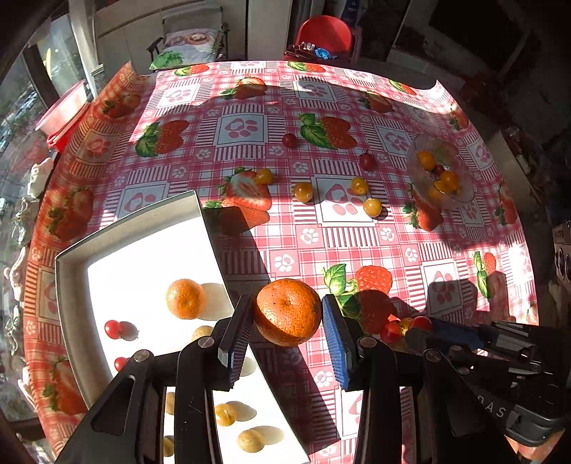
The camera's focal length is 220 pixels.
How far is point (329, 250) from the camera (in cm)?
23.4
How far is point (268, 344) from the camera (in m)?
0.20
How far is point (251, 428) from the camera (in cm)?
16.0
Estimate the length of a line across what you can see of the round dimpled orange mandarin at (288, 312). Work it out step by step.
True span ≈ 3.8 cm
Edge pixels: (288, 278), (288, 347)
Apparent span = 347 − 278 = 69 px
